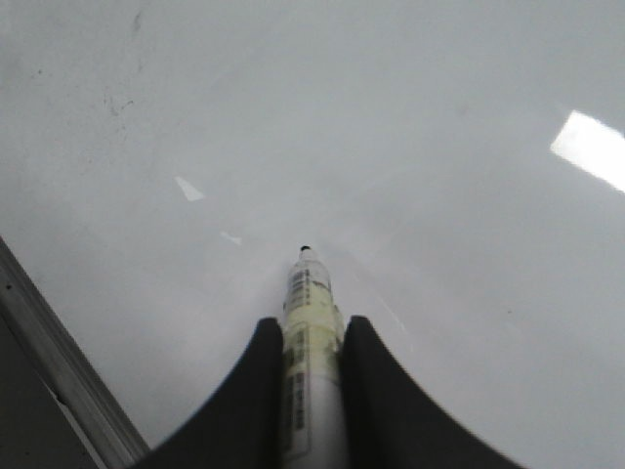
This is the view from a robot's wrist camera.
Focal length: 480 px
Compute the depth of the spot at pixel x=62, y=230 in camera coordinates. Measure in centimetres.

27.1 centimetres

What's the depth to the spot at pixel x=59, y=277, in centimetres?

26.3 centimetres

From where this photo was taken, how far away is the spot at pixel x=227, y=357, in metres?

0.225 metres

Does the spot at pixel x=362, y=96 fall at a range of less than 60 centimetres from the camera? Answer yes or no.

Yes

